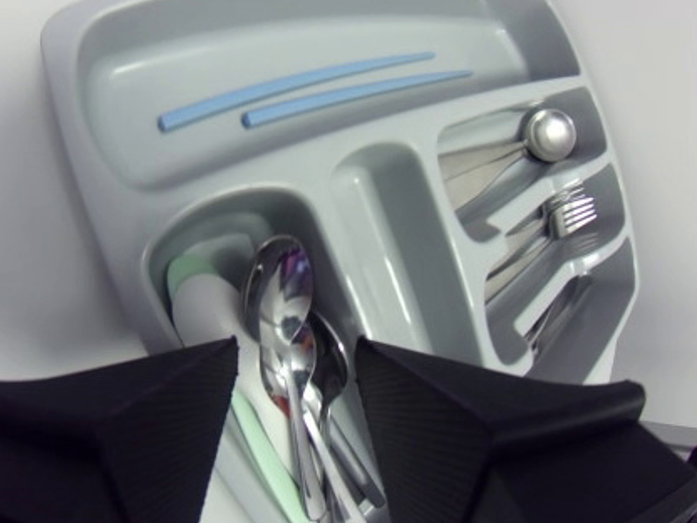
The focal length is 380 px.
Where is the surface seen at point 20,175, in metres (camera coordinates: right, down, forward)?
(-0.122, -0.032, 0.101)

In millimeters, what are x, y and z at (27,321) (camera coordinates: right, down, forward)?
(-117, 24, 102)

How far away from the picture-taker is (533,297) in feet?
0.75

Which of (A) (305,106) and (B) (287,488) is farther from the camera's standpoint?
(A) (305,106)

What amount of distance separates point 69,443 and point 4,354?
0.345 feet

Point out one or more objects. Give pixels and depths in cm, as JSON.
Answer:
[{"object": "fork", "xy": [570, 217], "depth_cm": 27.9}]

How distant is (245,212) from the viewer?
13.1 cm

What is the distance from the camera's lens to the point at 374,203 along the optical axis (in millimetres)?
166

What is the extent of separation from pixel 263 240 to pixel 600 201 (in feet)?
0.97

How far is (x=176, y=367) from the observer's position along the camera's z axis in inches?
3.19

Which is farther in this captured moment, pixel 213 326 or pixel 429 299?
pixel 429 299

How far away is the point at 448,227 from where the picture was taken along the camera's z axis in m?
0.15

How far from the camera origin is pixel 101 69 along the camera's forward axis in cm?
11.3

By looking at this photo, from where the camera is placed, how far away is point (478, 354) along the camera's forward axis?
6.41 inches

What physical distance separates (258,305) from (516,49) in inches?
12.24

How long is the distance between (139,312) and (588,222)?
1.091 ft

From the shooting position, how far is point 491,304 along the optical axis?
0.23 meters

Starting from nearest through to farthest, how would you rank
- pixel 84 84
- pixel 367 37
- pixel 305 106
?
pixel 84 84 → pixel 305 106 → pixel 367 37
